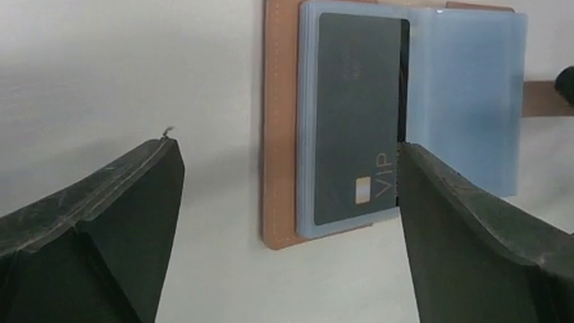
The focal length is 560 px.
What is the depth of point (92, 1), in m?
0.176
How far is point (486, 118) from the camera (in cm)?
28.6
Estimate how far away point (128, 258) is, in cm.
10.8
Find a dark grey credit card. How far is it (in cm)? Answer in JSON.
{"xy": [363, 44], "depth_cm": 23.6}
